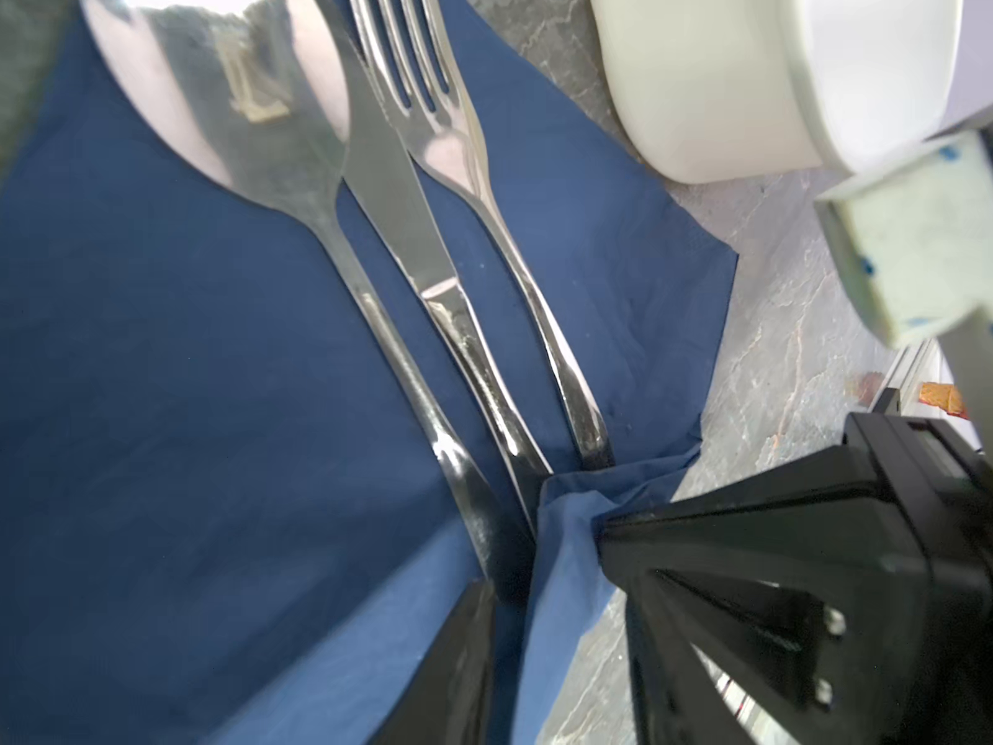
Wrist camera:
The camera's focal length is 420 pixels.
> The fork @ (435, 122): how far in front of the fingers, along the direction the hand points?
5.8 cm or so.
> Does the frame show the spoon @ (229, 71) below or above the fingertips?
In the frame, the spoon @ (229, 71) is above the fingertips.
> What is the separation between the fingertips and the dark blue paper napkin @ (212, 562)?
roughly 7.0 cm
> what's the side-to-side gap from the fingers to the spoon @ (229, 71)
From here, 5.9 cm to the left.
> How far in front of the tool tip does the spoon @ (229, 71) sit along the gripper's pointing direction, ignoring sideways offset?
About 3.2 cm, forward only.
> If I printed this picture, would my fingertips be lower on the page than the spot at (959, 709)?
No.
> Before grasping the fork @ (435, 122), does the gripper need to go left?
yes
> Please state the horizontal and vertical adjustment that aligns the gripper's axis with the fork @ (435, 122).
Go 2.8 cm to the left and 9.2 cm up.
